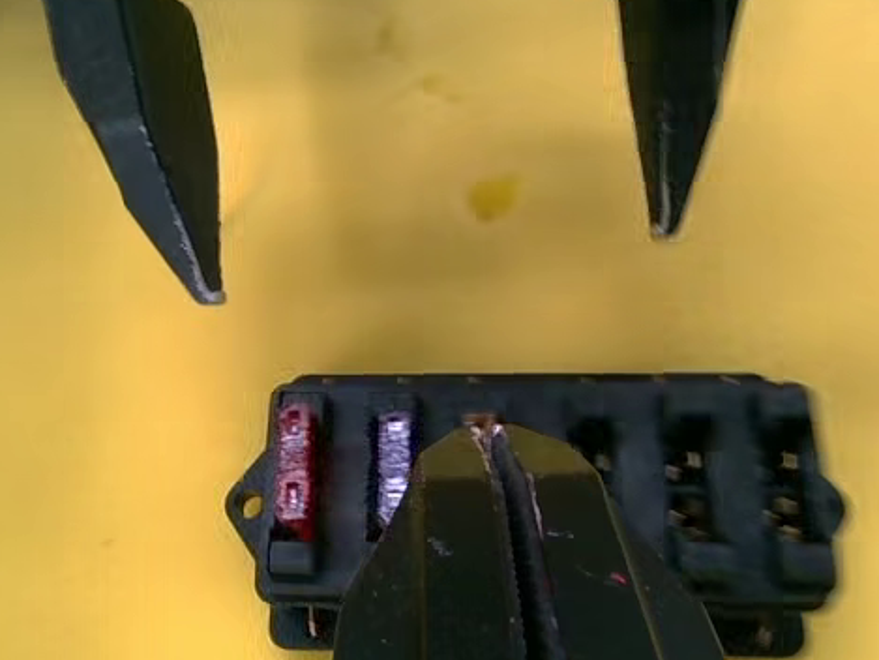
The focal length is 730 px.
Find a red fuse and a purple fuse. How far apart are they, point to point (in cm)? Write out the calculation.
Red fuse: at (297, 420), depth ≈ 11.8 cm
Purple fuse: at (396, 424), depth ≈ 11.9 cm
Offset in the image plane ≈ 1.6 cm
Depth offset = 11.9 − 11.8 = 0.1 cm
Total distance = √(offset in the image plane² + depth offset²) = √(1.6² + 0.1²) = 1.6 cm
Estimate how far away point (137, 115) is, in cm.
10.3
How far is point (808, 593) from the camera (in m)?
0.107
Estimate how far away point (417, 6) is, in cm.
17.8
